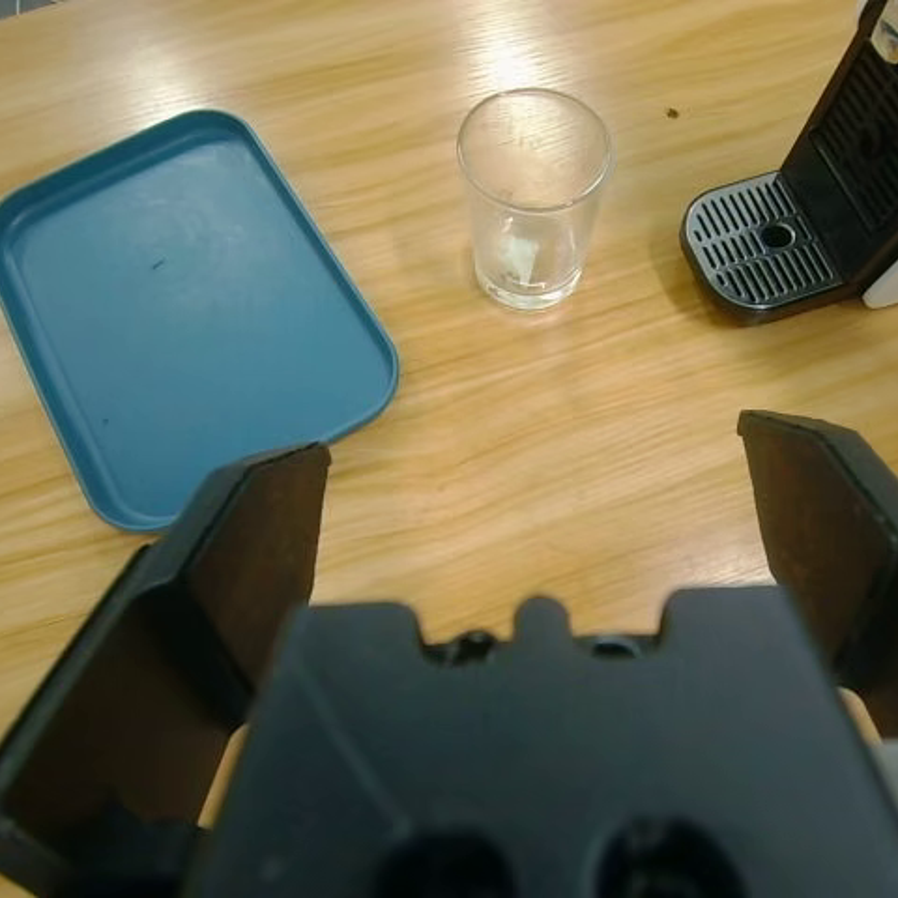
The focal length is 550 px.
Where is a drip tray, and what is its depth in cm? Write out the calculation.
Pixel: (751, 244)
Endpoints: (719, 189), (786, 304)
Span in pixels = √((786 - 719)² + (304 - 189)²) = 133 px
Actual span ≈ 8.1 cm
Distance = focal length · actual span / span in pixels = 550 · 8.1 / 133 = 33.5 cm
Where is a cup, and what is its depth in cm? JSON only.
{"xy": [535, 150], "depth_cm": 29.4}
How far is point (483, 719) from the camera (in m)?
0.048
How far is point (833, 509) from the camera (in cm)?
8.7
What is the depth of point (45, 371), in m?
0.298
